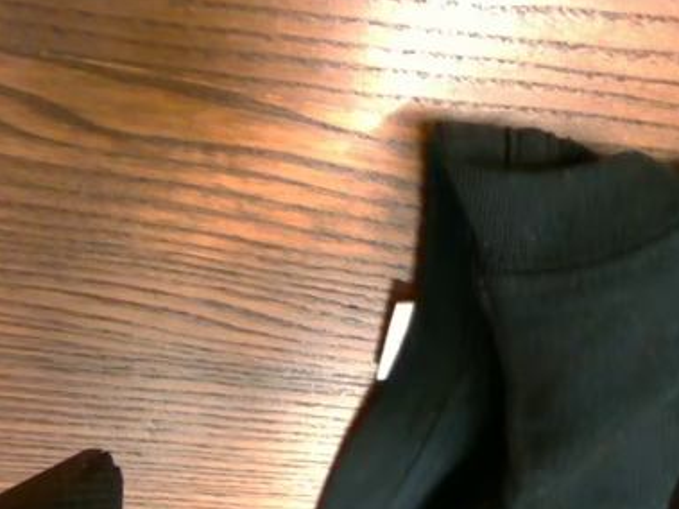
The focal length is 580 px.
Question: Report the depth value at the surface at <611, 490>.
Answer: 16.2 cm, roughly.

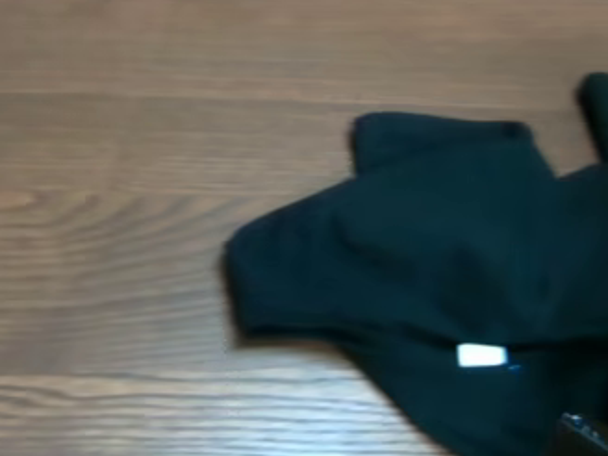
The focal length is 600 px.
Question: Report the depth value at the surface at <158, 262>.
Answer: 37.3 cm, roughly.

